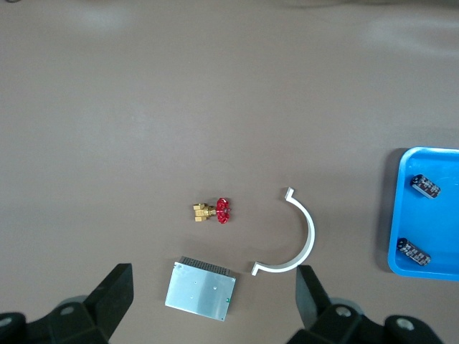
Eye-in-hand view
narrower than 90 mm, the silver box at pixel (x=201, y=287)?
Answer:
no
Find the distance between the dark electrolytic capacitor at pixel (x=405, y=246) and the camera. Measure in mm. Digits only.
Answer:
553
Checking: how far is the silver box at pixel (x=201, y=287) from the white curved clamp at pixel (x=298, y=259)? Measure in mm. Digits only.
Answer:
207
